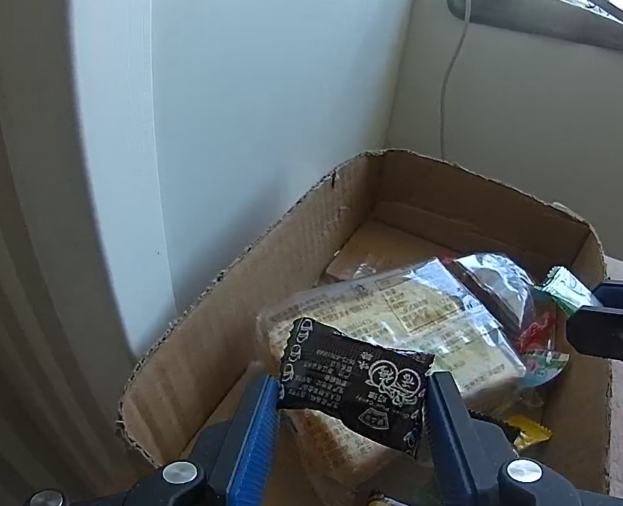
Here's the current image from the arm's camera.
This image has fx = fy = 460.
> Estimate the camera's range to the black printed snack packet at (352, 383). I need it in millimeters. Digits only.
113
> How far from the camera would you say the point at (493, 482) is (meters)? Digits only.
0.071
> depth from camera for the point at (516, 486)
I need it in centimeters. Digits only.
6.8
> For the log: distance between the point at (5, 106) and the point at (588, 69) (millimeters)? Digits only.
724
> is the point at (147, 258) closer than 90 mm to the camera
No
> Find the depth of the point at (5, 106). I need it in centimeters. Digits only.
11.0
